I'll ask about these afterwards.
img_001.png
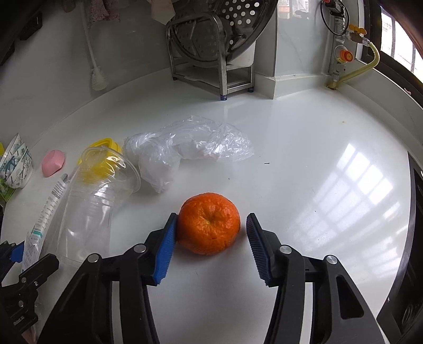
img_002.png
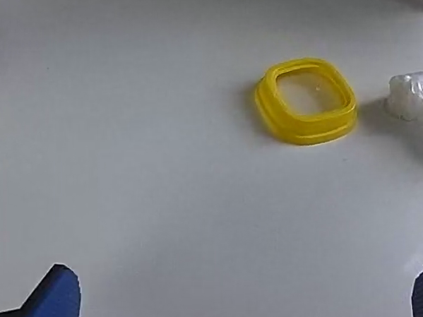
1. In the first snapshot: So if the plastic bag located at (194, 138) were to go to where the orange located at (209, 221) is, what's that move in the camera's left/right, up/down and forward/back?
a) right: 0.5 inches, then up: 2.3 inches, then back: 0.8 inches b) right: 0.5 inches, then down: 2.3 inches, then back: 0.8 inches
b) right: 0.5 inches, then down: 2.3 inches, then back: 0.8 inches
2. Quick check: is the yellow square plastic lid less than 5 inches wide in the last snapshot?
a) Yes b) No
a) Yes
